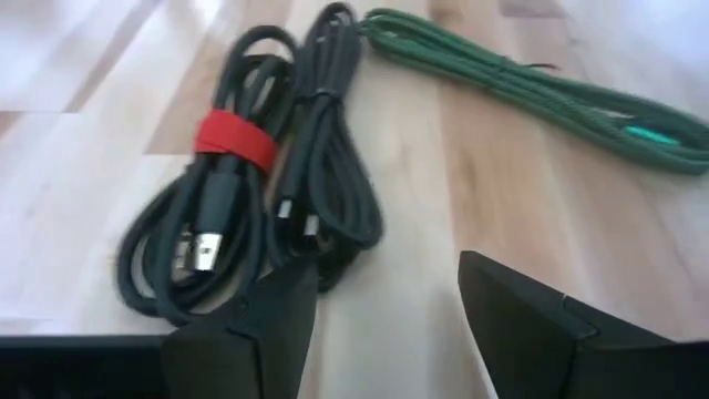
forward distance from fingertips along the gripper's axis to the red strap: 3.1 cm.
sideways and up-down end effector shift to the red strap: 5.6 cm left / 3.3 cm up.
